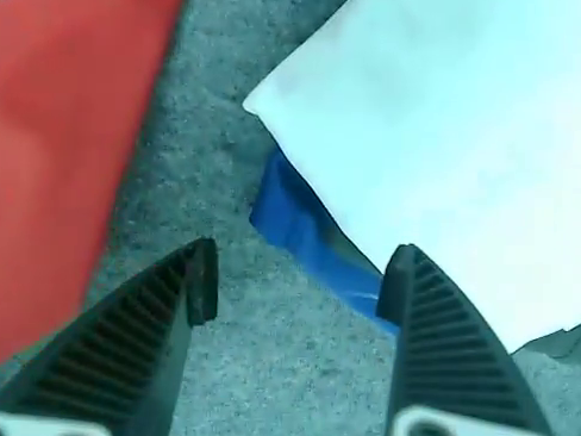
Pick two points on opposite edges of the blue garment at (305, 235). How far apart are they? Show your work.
Physical size ≈ 8.4 cm
Edges: (262, 182), (375, 322)
Size in pixels = √((375 - 262)² + (322 - 182)²) = 180 px
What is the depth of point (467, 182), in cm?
19.2
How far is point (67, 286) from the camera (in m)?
0.241
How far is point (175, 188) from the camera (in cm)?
24.1
